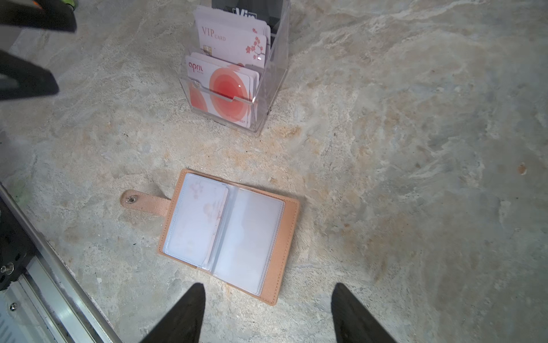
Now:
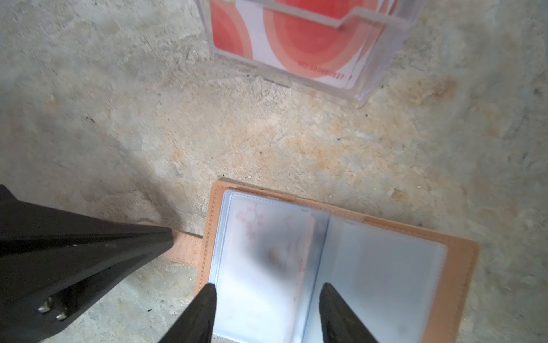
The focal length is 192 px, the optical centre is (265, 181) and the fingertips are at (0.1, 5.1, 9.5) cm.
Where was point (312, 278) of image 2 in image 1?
[224, 223]
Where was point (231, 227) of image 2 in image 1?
[186, 193]
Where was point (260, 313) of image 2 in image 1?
[194, 242]
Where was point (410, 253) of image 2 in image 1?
[269, 206]
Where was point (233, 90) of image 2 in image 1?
[199, 125]
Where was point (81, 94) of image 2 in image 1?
[124, 122]
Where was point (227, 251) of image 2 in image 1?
[182, 206]
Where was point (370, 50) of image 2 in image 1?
[251, 111]
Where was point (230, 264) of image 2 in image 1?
[183, 214]
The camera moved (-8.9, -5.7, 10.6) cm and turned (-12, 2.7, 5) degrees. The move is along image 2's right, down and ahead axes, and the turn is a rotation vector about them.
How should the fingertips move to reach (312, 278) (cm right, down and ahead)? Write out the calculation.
Match in image 1: (224, 223)
Lens distortion: small
With the camera's turn undone = (224, 223) rotated by (12, -2.7, -5) degrees = (218, 186)
Shift in x = 218 - 312 = -94 px
Pixels from centre = 218 - 265 = -47 px
Depth = (focal length * move right - pixels from centre * move ahead) / shift = (192 * (-8.9) - (-47) * 10.6) / (-94) = (-1708.8 - (-498.2)) / (-94) = -1210.6 / (-94) = 12.9 cm
Right of the camera ~ 3.2 cm
Down from the camera ~ 6.0 cm
From the fingertips = (right, down, depth) - fingertips = (3.2, 6.0, 12.9) - (0.1, 5.1, 9.5) = (3.1, 0.9, 3.4) cm
Between the fingers? no
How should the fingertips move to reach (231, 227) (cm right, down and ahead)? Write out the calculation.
Match in image 1: (186, 193)
Lens distortion: small
With the camera's turn undone = (186, 193) rotated by (12, -2.7, -5) degrees = (174, 160)
Shift in y = 160 - 227 = -67 px
Pixels from centre = 160 - 181 = -21 px
Depth = (focal length * move down - pixels from centre * move ahead) / shift = (192 * (-5.7) - (-21) * 10.6) / (-67) = (-1094.4 - (-222.6)) / (-67) = -871.8 / (-67) = 13.0 cm
Right of the camera ~ -2.3 cm
Down from the camera ~ 2.8 cm
From the fingertips = (right, down, depth) - fingertips = (-2.3, 2.8, 13.0) - (0.1, 5.1, 9.5) = (-2.4, -2.3, 3.5) cm
Between the fingers? no
